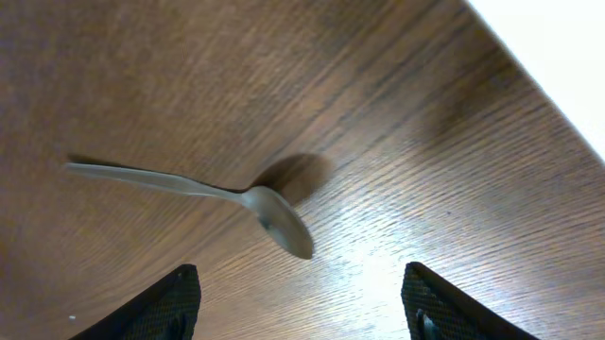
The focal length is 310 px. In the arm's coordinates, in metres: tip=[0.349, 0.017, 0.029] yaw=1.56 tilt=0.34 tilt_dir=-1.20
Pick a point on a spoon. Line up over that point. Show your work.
Spoon: pixel (280, 221)
Where the gripper would land: (331, 204)
Error right in the image ≈ -0.019 m
Error up in the image ≈ -0.007 m
Image right, in the arm's axes = (cos(yaw), sin(yaw)) = (cos(1.56), sin(1.56)) = (0.011, 1.000)
Image up, in the arm's axes = (-sin(yaw), cos(yaw)) = (-1.000, 0.011)
Move = error right * image right + error up * image up = -0.019 * (0.011, 1.000) + (-0.007) * (-1.000, 0.011) = (0.007, -0.019) m
New position = tip + move = (0.349, 0.017) + (0.007, -0.019) = (0.356, -0.002) m
Distance to move = sqrt(0.007^2 + (-0.019)^2) = 0.02025 m
Lined up before moving (within 0.02 m)? 0.02025 >= 0.02, so no
